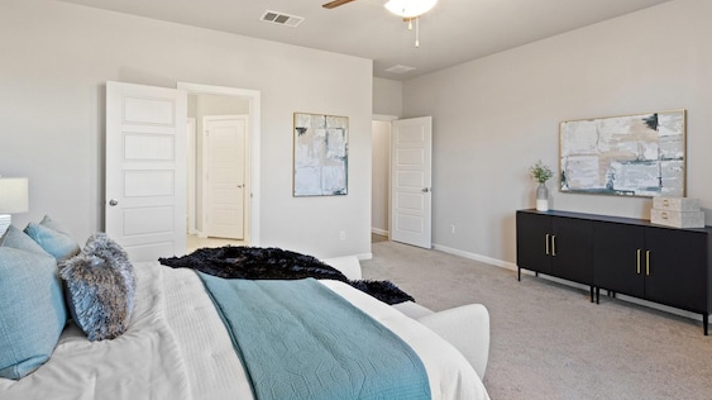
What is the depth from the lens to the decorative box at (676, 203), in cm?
314.8
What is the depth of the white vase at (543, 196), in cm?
425.4
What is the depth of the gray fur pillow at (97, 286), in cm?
136.6
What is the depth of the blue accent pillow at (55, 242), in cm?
164.6
